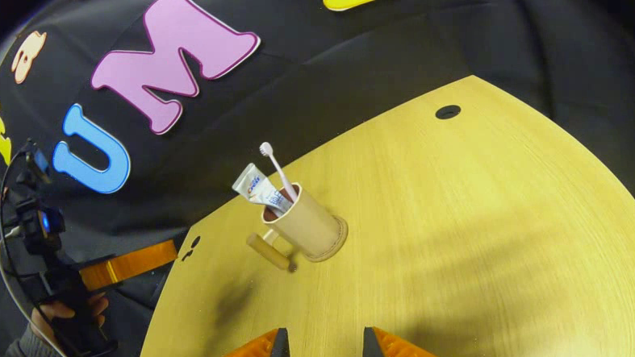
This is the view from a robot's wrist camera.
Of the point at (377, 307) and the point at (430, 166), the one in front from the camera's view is the point at (377, 307).
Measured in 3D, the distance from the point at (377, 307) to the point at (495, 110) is 15.7 inches.
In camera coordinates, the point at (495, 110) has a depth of 14.0 inches.
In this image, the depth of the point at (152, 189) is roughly 28.0 inches.
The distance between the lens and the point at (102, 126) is 20.2 inches.
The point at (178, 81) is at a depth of 19.4 inches.
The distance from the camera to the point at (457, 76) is 20.0 inches.
